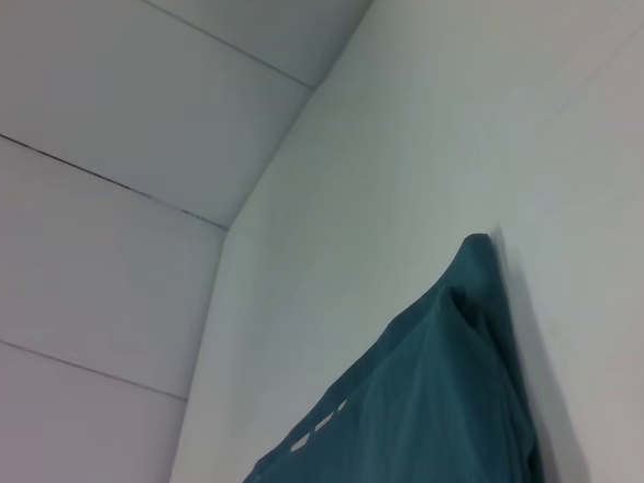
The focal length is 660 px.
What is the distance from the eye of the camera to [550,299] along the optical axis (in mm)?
350

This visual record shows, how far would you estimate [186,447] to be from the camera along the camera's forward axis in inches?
37.87

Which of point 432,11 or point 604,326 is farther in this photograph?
point 432,11

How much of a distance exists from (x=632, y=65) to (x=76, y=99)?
3.063 ft

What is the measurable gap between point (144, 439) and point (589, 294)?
84.7 cm

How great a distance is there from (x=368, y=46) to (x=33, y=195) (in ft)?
2.067

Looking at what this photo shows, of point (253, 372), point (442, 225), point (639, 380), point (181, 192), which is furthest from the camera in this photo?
point (181, 192)

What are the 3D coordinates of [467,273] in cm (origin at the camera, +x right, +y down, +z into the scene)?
(9.0, 2.0, 41.3)

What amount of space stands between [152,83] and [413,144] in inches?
23.89

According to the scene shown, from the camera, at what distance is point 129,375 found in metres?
1.062

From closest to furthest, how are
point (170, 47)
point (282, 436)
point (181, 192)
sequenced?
point (282, 436) → point (170, 47) → point (181, 192)

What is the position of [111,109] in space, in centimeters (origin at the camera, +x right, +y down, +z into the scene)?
(-34.5, -21.8, 110.8)

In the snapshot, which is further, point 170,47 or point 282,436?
point 170,47

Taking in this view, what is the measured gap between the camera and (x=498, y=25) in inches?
21.28

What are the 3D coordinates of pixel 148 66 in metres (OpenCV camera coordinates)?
(-0.270, -0.274, 1.053)

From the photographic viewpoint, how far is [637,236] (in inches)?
12.21

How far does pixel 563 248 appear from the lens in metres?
0.356

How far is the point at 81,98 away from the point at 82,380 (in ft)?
1.475

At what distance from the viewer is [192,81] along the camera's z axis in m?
1.072

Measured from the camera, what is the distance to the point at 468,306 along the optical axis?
15.57 inches

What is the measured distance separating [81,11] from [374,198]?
602mm

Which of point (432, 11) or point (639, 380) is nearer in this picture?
point (639, 380)

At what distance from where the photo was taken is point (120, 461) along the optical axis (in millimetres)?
984
